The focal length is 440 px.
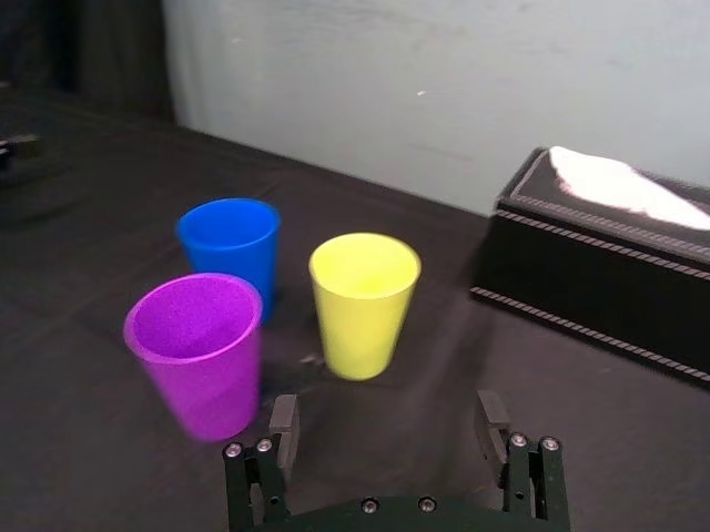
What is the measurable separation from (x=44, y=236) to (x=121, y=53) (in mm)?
583

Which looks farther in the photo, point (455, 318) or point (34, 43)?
point (34, 43)

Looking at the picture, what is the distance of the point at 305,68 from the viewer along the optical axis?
0.801 metres

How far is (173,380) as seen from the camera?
0.672ft

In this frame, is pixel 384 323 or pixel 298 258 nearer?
pixel 384 323

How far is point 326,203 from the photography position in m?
0.487

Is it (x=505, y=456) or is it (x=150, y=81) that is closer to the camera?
(x=505, y=456)

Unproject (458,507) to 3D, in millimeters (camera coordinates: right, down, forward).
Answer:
(27, 63, 117)

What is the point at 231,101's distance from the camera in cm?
93.6

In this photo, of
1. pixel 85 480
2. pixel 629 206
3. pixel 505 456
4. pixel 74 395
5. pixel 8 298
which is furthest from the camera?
pixel 8 298

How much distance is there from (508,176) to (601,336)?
0.442m

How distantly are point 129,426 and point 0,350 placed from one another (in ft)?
0.399

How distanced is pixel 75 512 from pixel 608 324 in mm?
348

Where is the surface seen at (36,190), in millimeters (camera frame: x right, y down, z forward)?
(-353, -91, 473)

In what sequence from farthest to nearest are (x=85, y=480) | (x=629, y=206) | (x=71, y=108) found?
(x=71, y=108) → (x=629, y=206) → (x=85, y=480)

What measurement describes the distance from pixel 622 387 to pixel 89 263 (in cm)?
43.5

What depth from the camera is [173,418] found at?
26.3 cm

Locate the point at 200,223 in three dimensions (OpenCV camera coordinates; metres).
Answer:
(-0.111, -0.035, 0.303)

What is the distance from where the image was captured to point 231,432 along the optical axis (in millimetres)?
252

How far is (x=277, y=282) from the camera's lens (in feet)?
1.228

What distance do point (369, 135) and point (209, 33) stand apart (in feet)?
1.326

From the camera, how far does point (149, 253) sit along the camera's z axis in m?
0.395

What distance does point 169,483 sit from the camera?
231 millimetres
